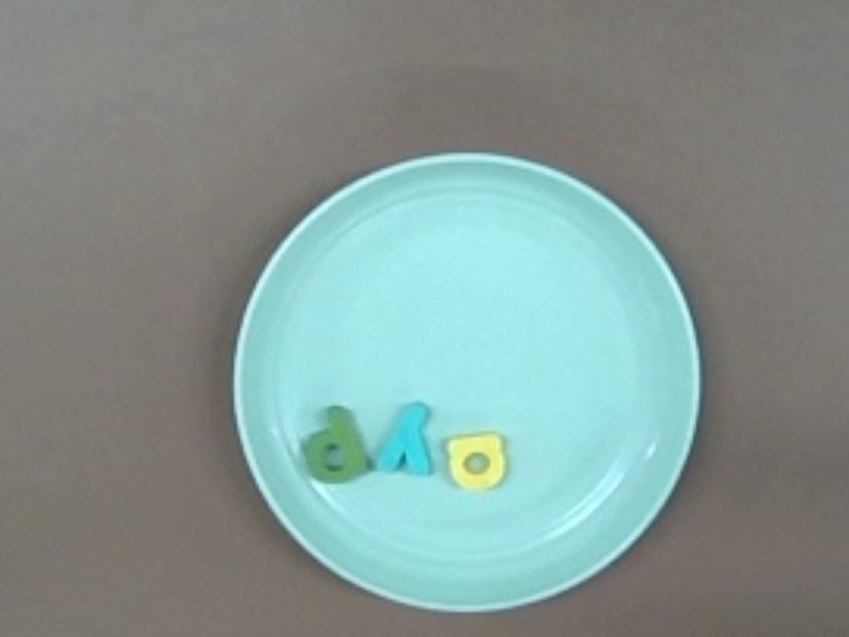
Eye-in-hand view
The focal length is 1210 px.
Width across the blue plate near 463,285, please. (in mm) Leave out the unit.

197

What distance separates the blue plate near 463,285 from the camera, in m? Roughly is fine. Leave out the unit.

0.52

